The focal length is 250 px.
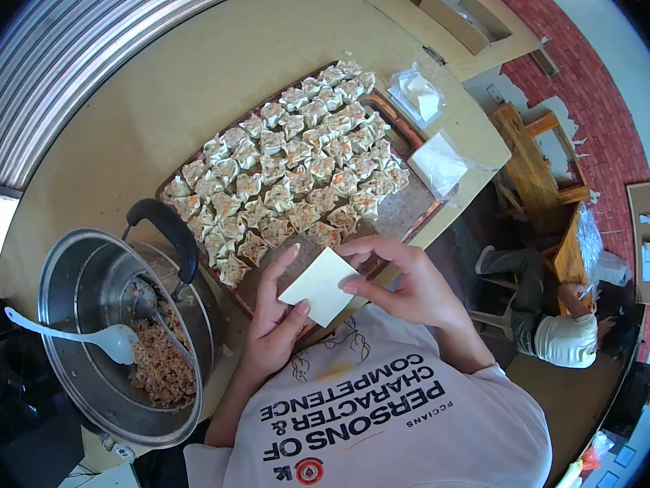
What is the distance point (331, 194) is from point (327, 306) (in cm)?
13.7

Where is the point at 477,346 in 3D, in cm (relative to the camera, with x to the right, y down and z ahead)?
(20.9, 13.8, 27.1)

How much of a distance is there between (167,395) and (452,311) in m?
0.389

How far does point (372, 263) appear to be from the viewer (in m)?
0.329

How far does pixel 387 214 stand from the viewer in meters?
0.343

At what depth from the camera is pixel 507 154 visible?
0.404 metres

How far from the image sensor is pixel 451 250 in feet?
4.935

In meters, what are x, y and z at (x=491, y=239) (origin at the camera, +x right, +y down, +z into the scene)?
(1.187, -0.037, 1.490)

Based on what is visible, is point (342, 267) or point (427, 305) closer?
point (427, 305)

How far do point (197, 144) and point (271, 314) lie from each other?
0.279 meters

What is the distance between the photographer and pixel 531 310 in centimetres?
91.1

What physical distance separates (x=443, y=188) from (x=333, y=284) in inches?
8.62

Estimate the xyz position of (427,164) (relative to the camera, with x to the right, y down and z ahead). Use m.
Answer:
(0.147, -0.114, 0.325)

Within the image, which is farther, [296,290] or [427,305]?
[296,290]

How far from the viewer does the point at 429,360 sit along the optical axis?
239mm

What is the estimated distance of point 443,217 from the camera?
0.360 metres

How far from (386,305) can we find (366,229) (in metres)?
0.125

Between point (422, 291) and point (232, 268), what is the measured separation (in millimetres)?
219

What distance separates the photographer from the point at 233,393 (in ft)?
0.880

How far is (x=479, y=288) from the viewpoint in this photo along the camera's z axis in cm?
151.9
